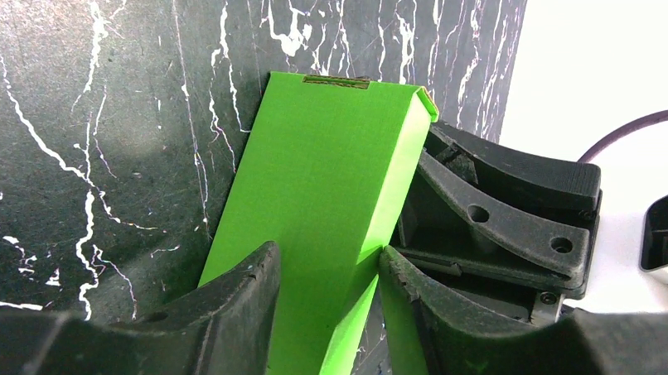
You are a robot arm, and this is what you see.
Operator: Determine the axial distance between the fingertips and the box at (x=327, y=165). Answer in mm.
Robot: 24
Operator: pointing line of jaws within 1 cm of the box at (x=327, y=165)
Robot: No.
